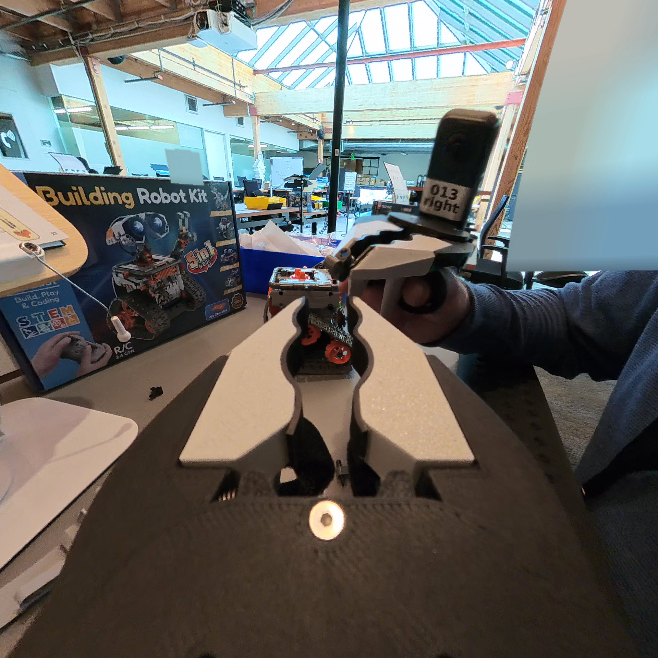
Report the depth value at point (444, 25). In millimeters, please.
4556 mm.
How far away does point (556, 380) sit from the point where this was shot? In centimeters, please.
175.1 cm.
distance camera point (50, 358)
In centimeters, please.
31.2 cm.
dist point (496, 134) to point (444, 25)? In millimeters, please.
6771 mm.
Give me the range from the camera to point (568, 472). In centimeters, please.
24.1 cm.
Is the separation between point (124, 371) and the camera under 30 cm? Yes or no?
No.
